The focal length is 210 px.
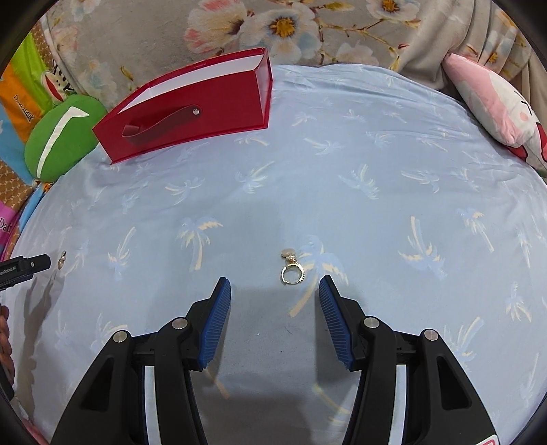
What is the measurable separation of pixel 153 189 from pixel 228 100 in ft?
0.506

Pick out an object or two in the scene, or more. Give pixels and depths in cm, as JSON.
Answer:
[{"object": "red box", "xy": [191, 106], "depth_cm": 24.8}]

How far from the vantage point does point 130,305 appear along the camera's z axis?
0.132m

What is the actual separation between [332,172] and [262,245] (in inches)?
4.20

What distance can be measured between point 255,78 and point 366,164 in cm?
17.5

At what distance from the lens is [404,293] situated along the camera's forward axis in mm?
116

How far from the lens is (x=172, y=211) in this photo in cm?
19.3

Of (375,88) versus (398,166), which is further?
(375,88)

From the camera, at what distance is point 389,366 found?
5.2 cm

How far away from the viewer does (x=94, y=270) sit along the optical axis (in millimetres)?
157

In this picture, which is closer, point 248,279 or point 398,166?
point 248,279

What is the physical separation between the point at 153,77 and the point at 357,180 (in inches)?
25.73

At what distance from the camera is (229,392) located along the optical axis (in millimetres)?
92

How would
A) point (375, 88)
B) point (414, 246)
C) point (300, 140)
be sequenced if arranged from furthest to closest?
point (375, 88), point (300, 140), point (414, 246)

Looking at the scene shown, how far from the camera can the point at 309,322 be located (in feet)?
0.381

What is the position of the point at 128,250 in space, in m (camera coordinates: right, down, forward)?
(-0.140, 0.020, 0.168)

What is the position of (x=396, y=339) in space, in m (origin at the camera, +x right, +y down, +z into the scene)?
(0.050, 0.045, 0.068)

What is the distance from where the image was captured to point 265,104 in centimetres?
28.8
